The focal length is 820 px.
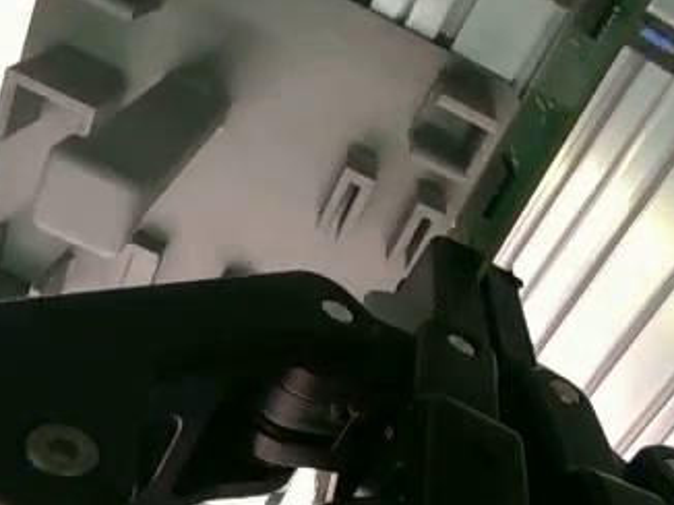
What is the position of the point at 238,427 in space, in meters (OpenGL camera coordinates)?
(-0.013, -0.024, -0.111)

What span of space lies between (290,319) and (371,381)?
0.015 m

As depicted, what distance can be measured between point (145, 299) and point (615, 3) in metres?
0.109

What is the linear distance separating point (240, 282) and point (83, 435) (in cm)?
3.9

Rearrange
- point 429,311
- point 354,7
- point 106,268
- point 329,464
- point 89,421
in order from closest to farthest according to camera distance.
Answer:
point 89,421
point 329,464
point 429,311
point 354,7
point 106,268

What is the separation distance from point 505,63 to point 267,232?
13.7 cm

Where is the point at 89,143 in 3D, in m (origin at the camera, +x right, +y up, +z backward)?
(-0.075, 0.033, -0.264)

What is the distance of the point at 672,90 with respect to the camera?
366mm

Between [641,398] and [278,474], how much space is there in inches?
14.49

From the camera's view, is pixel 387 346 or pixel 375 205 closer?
pixel 387 346

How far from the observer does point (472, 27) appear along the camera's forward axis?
366mm

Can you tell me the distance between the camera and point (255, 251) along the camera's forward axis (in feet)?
1.350

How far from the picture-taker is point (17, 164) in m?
0.406

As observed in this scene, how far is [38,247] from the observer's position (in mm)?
423

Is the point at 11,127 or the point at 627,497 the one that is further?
the point at 11,127

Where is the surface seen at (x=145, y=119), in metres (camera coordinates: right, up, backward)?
(-0.071, 0.049, -0.321)

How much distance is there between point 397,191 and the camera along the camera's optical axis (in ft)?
1.286

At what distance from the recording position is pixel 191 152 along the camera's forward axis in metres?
0.331

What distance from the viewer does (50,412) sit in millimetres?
79

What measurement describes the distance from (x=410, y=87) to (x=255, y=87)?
0.069 m

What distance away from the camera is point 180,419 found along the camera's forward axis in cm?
10.0

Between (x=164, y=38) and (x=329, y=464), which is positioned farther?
(x=164, y=38)

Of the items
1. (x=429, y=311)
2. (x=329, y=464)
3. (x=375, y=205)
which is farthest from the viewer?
(x=375, y=205)
